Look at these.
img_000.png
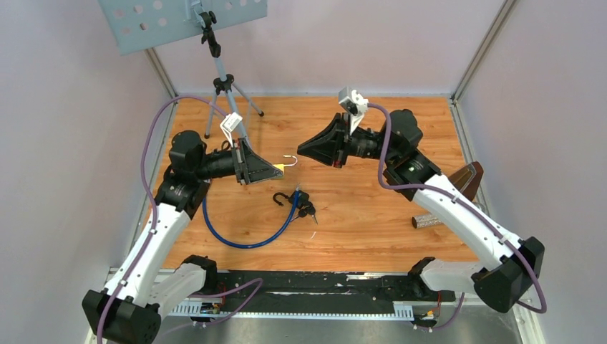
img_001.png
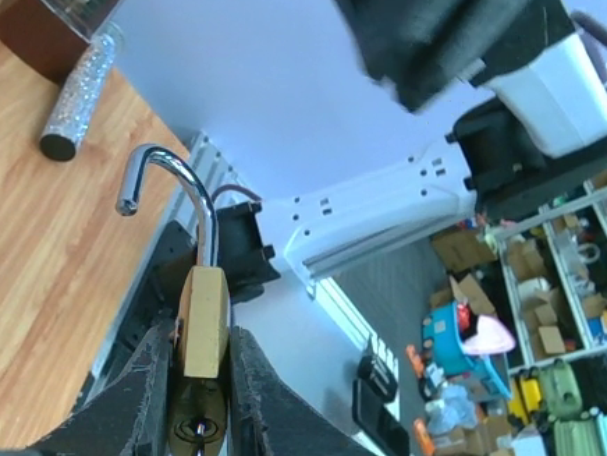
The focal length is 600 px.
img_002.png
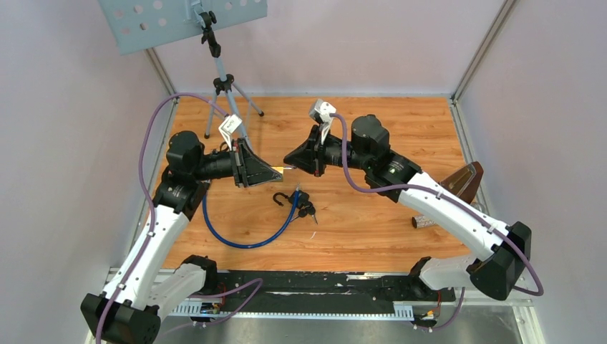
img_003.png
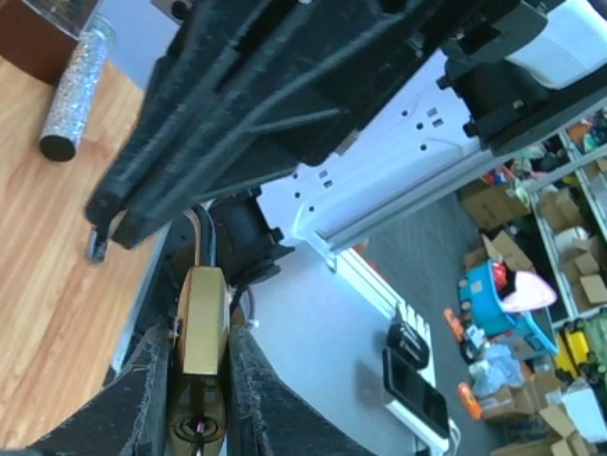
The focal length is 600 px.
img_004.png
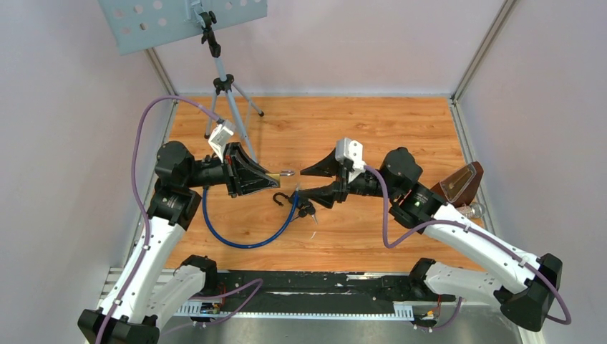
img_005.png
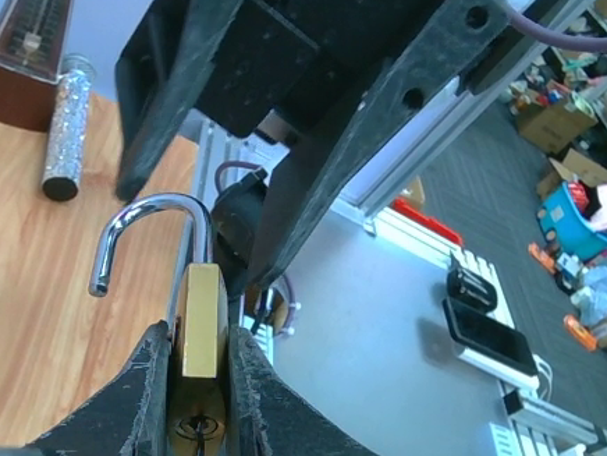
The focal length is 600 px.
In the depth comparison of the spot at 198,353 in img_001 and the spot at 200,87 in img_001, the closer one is the spot at 198,353 in img_001.
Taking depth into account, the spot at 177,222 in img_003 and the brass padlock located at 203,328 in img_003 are 0.585 m apart.
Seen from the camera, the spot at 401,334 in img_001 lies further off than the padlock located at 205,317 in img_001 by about 3.569 m.
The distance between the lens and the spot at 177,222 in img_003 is 0.692 m.
